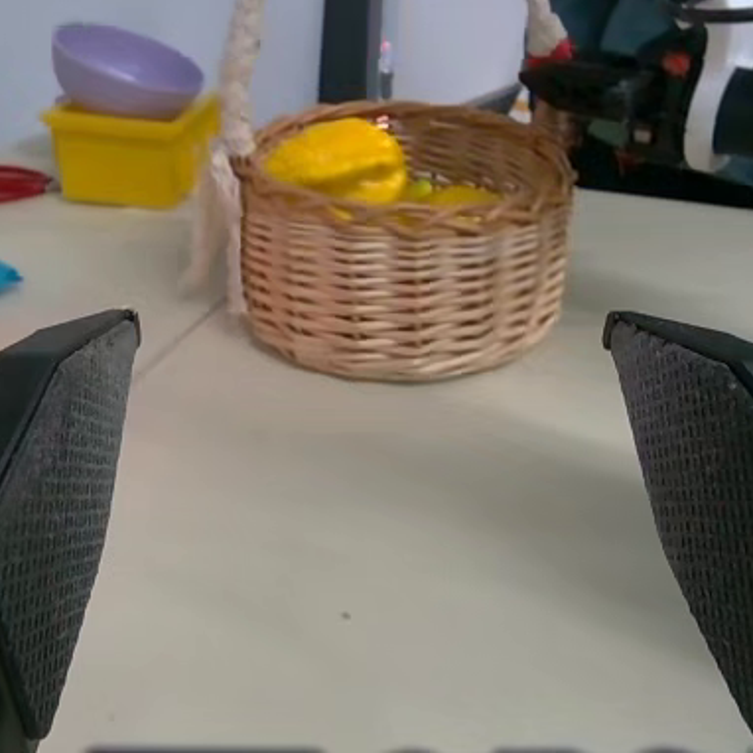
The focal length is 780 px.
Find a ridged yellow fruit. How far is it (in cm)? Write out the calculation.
Pixel: (349, 160)
Endpoints: (288, 139), (406, 177)
Size in pixels = √((406 - 288)² + (177 - 139)²) = 124 px
Real size ≈ 7.0 cm
Distance from the camera = focal length × real size / size in pixels = 780 × 7.0 / 124 = 44.0 cm
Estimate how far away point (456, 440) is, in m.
0.356
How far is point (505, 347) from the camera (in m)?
0.406
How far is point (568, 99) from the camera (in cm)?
40.6
